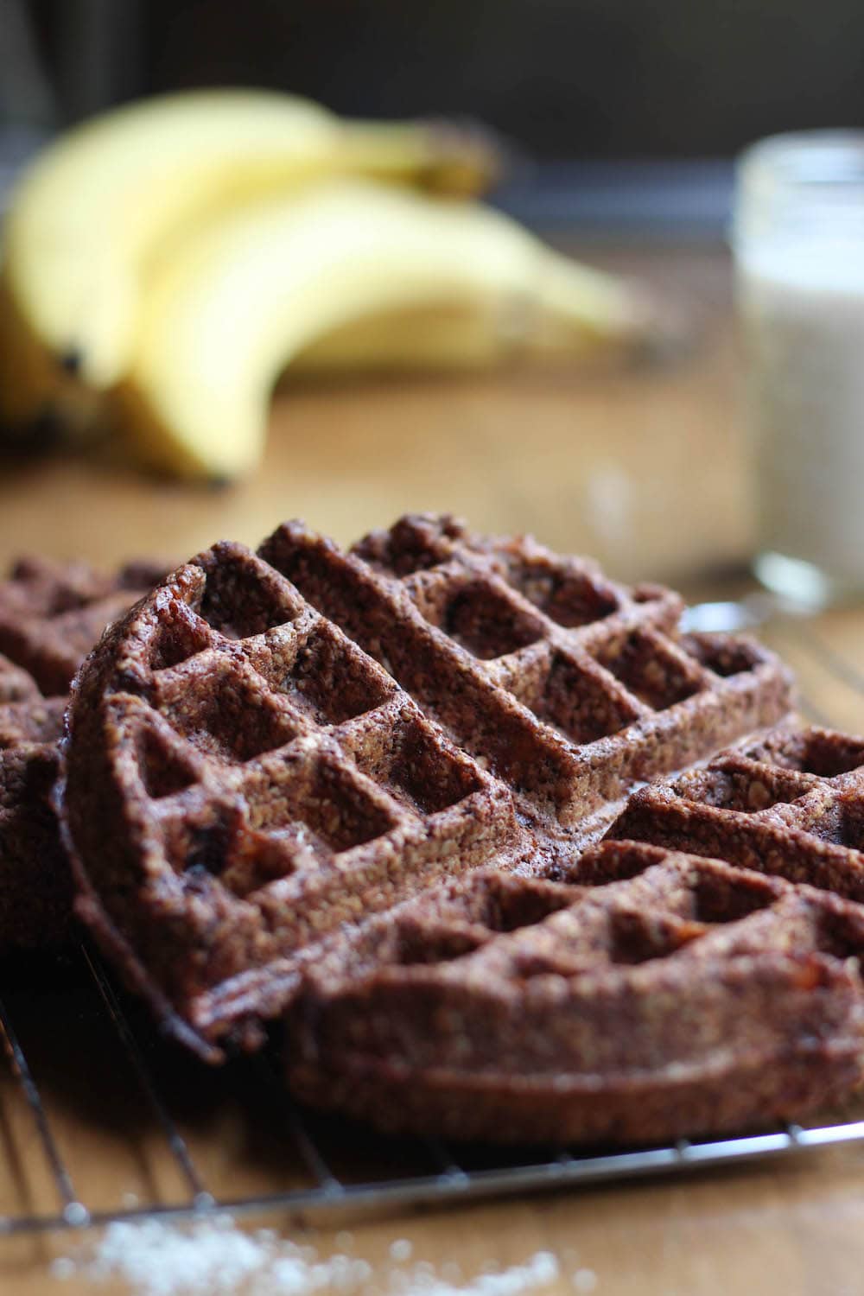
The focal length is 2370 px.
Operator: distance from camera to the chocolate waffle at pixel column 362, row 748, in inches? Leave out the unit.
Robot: 18
